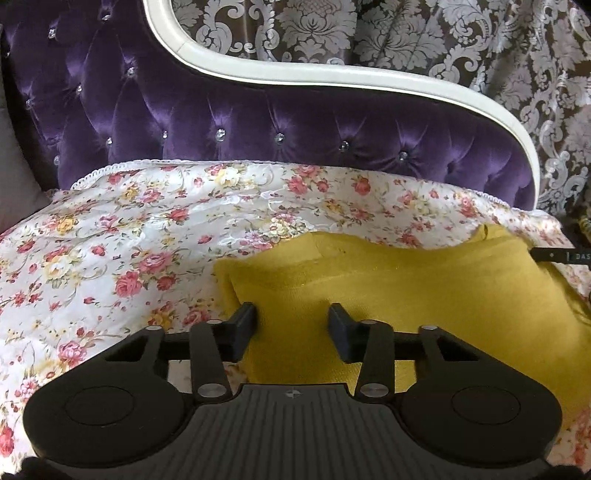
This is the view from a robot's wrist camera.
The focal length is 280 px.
What's the as-the-crow-flies distance from the yellow cloth seen at (424, 291) to the point at (304, 252)? [inches] Tell me briefly. Close to 3.8 inches.
Estimate the camera's range to the dark damask curtain seen at (461, 44). [inches] Tell me briefly. Roughly 11.7 inches from the viewpoint.
What distance is the purple velvet tufted backrest seen at (295, 122) from the camera at? [inches] Tell me briefly. 14.8 inches or so.
ok so the point at (498, 119) and the white floral cover seen at (129, 240), which one is further away from the camera in this shot
Answer in a sentence. My answer is the point at (498, 119).
How far back from the lens is the point at (260, 283)? [inches] Tell me briefly. Close to 6.4 inches.
How far does the camera sit from the yellow cloth seen at (424, 291)? [inches] Answer in a sentence. It's 6.9 inches away.
Camera-to-point at (304, 252) range? [inches] Answer in a sentence. I'd say 8.6 inches.
